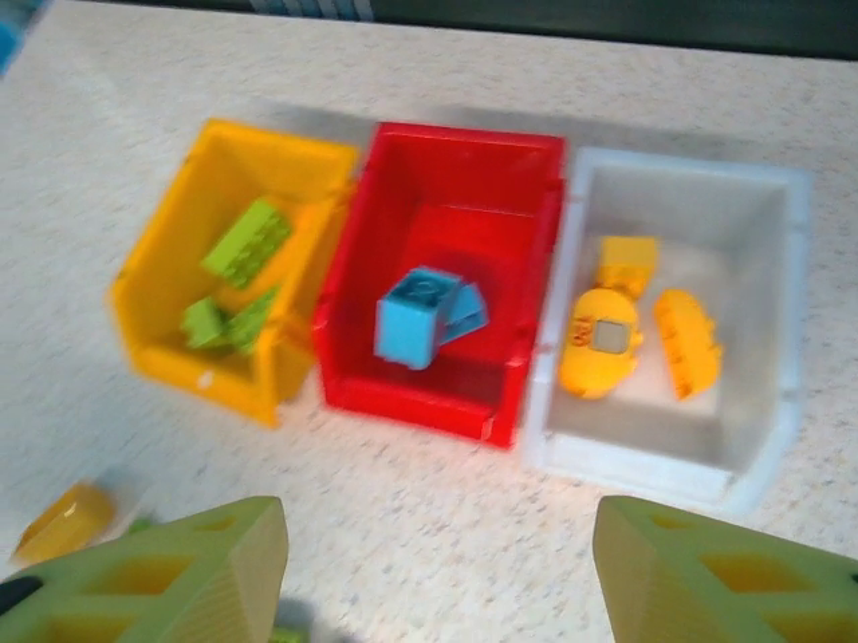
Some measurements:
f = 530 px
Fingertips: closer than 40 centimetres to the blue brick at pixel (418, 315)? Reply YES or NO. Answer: YES.
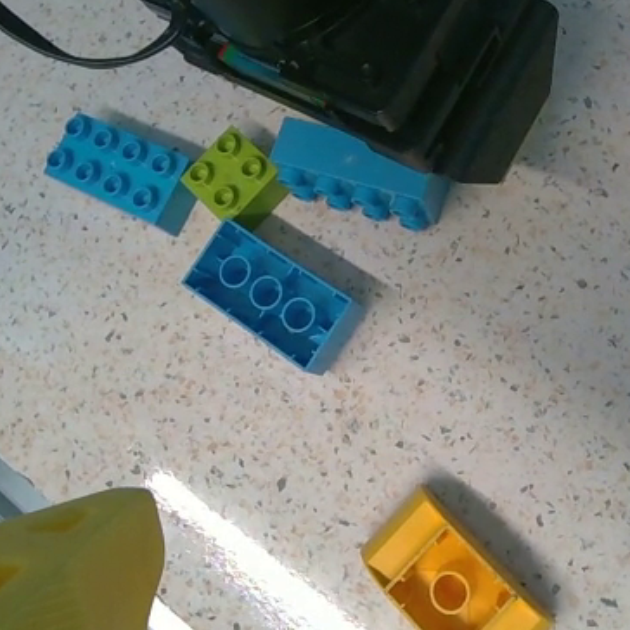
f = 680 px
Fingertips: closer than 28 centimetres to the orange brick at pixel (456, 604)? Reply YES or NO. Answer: YES.
